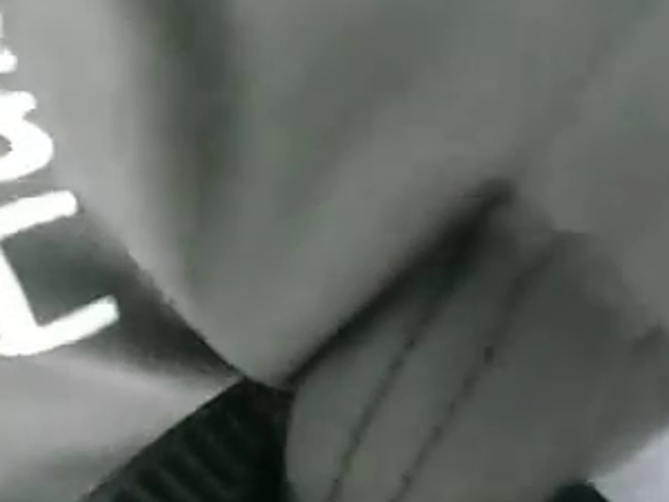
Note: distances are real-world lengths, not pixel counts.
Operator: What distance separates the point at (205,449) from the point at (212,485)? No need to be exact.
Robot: 6 millimeters.
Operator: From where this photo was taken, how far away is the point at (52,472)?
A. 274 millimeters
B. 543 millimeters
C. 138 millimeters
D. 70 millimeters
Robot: C
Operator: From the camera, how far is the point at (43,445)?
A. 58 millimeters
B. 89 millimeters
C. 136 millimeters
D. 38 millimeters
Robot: C
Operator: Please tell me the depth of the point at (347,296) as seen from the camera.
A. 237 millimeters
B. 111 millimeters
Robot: B
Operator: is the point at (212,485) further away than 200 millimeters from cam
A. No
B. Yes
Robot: A
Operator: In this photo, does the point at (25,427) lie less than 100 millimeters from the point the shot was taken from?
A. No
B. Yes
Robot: A
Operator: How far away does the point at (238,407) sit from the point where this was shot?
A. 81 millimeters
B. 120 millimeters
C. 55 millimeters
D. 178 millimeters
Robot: B
